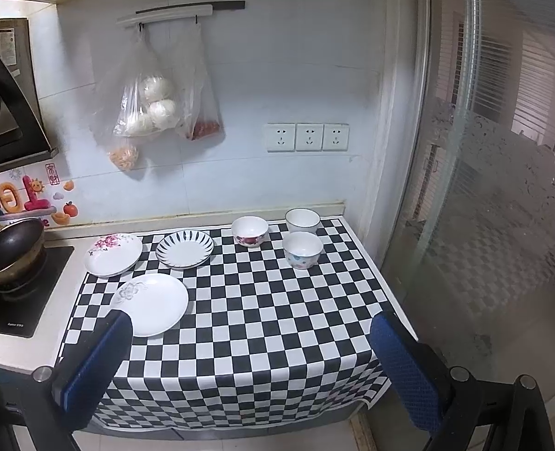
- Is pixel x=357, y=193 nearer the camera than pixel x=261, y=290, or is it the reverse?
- Pixel x=261, y=290.
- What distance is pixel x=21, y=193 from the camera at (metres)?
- 0.736 metres.
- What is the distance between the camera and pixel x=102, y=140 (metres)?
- 0.706 metres.
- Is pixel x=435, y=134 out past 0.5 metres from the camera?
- Yes.
